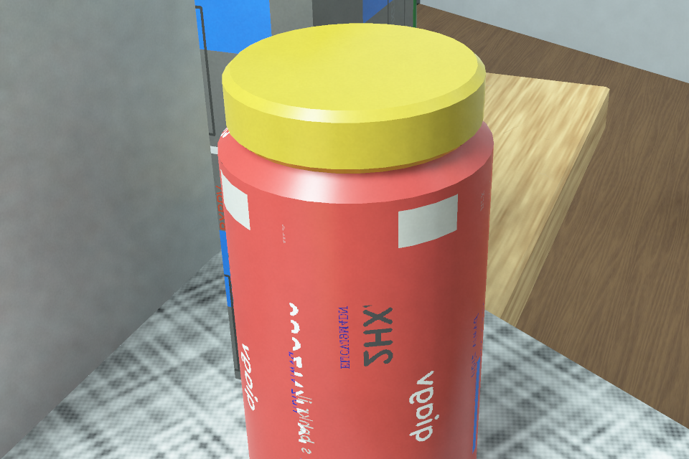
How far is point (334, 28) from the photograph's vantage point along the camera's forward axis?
0.824ft

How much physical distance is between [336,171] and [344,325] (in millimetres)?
39

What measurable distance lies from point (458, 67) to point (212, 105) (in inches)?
3.73

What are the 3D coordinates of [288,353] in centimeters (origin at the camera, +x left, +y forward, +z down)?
(1.4, 23.6, 3.1)

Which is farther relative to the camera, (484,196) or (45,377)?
(45,377)

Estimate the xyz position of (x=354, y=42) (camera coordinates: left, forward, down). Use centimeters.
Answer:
(-0.2, 24.1, -4.7)

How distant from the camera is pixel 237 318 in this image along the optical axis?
25.2 cm

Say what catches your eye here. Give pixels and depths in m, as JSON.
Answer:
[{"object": "jar", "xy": [358, 241], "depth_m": 0.214}]

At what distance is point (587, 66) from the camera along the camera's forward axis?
2965mm

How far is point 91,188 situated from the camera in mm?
333

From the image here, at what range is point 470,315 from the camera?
24.2 cm

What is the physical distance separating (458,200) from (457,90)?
2.5cm

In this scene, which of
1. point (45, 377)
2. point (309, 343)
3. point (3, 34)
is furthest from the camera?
point (45, 377)

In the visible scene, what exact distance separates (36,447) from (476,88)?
198 millimetres

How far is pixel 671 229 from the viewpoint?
82.25 inches

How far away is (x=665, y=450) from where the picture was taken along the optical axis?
310mm

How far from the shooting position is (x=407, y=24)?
1.111 ft

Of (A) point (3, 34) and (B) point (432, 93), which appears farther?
(A) point (3, 34)
